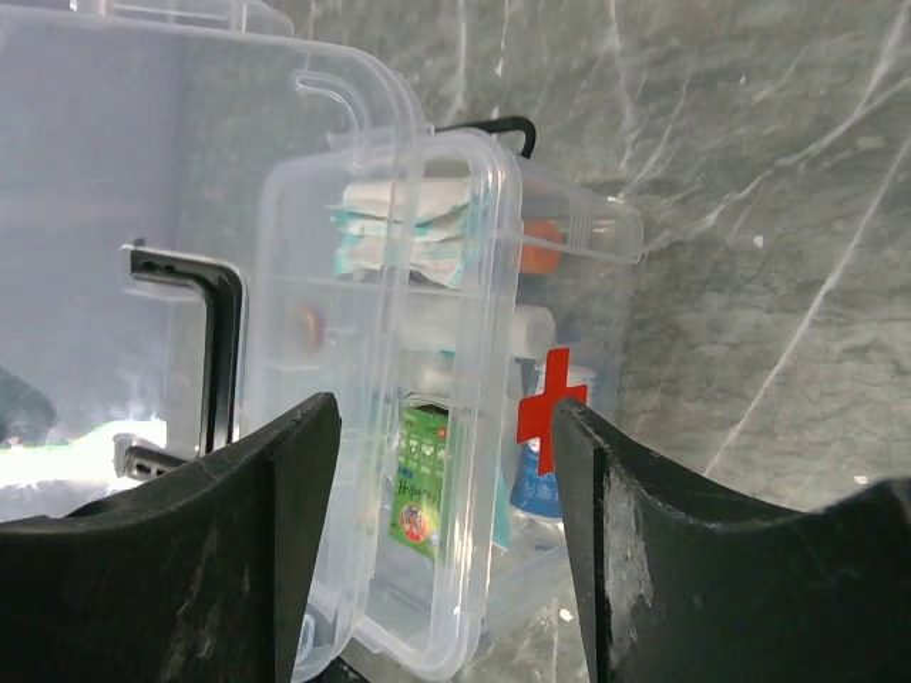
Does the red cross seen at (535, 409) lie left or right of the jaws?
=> Right
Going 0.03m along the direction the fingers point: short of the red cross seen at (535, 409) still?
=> Yes
